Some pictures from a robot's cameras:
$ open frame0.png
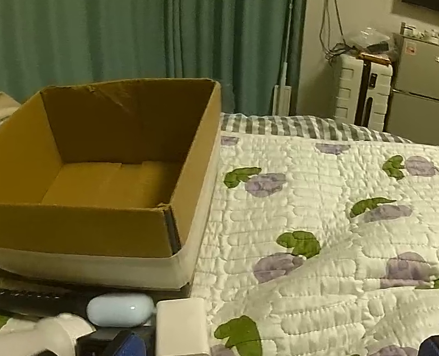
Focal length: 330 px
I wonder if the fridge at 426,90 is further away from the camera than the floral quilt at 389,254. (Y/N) Y
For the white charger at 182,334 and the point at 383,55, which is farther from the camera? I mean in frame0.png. The point at 383,55
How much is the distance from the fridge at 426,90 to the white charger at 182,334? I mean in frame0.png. Roughly 1677 mm
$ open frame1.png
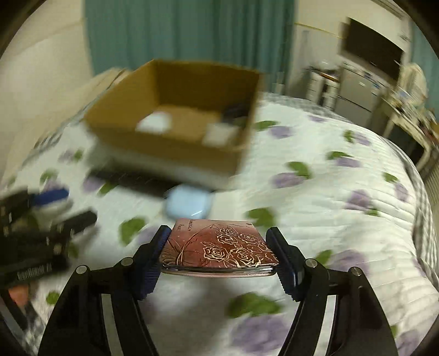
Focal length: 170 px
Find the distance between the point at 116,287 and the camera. Roughly 50 mm
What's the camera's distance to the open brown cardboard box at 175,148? Roughly 172 mm
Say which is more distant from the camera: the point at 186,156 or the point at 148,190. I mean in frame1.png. The point at 148,190
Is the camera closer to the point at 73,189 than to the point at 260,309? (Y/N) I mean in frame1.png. N
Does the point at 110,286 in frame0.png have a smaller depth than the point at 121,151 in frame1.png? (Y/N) N
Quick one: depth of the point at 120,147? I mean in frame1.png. Roughly 196 mm
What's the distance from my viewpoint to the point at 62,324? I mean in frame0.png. Roughly 186 mm
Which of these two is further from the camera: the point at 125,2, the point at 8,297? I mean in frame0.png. The point at 125,2
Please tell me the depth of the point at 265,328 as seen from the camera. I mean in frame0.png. Roughly 204 mm
